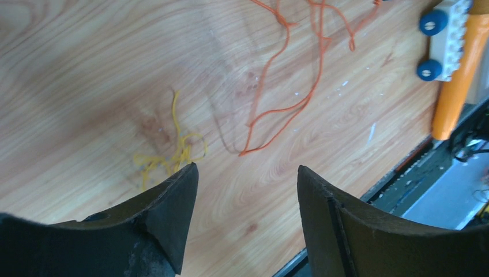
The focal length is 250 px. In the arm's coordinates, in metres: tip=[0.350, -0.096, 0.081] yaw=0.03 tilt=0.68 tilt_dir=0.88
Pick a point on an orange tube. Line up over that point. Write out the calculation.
Orange tube: at (455, 89)
Spot straight below the gripper: (203, 129)
Offset right in the image ≈ 0.392 m
Offset up in the image ≈ 0.007 m
Image right, in the arm's axes = (cos(yaw), sin(yaw)) = (cos(0.03), sin(0.03)) = (1.000, 0.030)
Image up, in the arm's axes = (-sin(yaw), cos(yaw)) = (-0.030, 1.000)
Move = offset right · image right + offset up · image up = 0.392 · (1.000, 0.030) + 0.007 · (-0.030, 1.000) = (0.392, 0.019) m
Goal = tip + move = (0.350, -0.096) + (0.392, 0.019) = (0.742, -0.077) m
Length of the move = √(0.392² + 0.019²) = 0.392 m
Lined up before moving (within 0.02 m)? 0.392 ≥ 0.02, so no
